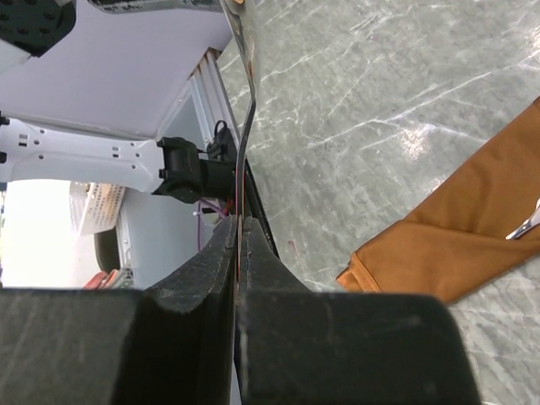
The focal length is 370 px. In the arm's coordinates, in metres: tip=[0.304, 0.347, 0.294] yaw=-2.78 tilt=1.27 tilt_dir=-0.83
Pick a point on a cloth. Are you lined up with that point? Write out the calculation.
Cloth: pixel (447, 247)
Where the gripper would land if it went straight down: (480, 245)
Error right in the image ~ -0.027 m
Error up in the image ~ -0.001 m
Image right, in the arm's axes = (cos(yaw), sin(yaw)) = (cos(-2.78), sin(-2.78)) = (-0.935, -0.354)
Image up, in the arm's axes = (-sin(yaw), cos(yaw)) = (0.354, -0.935)
Move = error right * image right + error up * image up = -0.027 * (-0.935, -0.354) + (-0.001) * (0.354, -0.935) = (0.025, 0.010) m
New position = tip + move = (0.304, 0.347) + (0.025, 0.010) = (0.329, 0.357) m
Distance to move = sqrt(0.025**2 + 0.010**2) = 0.027 m
Lined up (within 0.02 m)? 0.027 >= 0.02, so no
